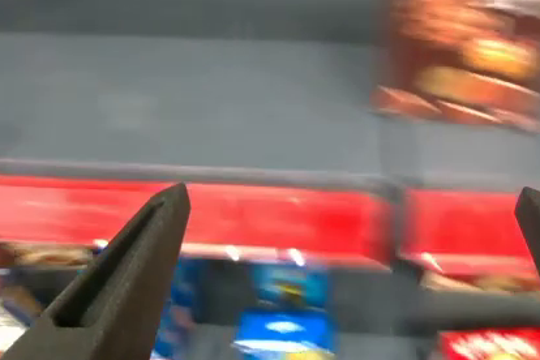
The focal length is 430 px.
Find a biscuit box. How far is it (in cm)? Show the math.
Position in the image: (285, 338)
Edges: (234, 343), (332, 351)
Span in pixels = √((332 - 234)² + (351 - 343)²) = 98 px
Physical span ≈ 10.0 cm
Distance from the camera = focal length × physical span / span in pixels = 430 × 10.0 / 98 = 43.9 cm
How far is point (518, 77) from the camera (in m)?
0.226
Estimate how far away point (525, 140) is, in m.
0.241
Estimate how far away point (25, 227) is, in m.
0.240
